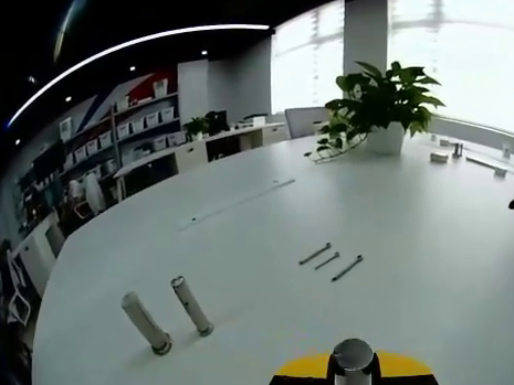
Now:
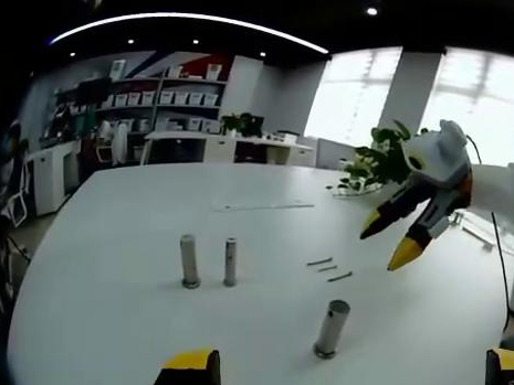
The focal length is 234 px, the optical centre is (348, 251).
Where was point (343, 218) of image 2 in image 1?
[331, 185]
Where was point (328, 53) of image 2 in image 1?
[270, 28]
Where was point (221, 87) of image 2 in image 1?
[174, 99]
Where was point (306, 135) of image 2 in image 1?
[274, 112]
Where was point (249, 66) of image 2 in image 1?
[195, 69]
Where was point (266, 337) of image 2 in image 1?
out of view
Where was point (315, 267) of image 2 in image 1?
[311, 264]
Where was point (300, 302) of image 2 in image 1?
[301, 329]
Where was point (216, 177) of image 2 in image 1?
[182, 190]
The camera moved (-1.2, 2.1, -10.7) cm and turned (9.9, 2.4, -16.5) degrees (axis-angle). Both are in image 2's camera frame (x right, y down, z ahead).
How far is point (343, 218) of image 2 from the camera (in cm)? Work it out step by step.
Same point in image 1: (331, 185)
Lens distortion: small
Corrected for the turn = (331, 185) rotated by (-9.9, -2.4, 16.5) degrees = (335, 223)
Parallax in x = 335 - 343 = -8 px, too small to triangulate
Estimated depth ≈ 62.9 cm
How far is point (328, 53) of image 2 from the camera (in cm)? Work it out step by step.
Same point in image 1: (270, 28)
Lens distortion: too large to triangulate
Estimated depth ≈ 336.3 cm
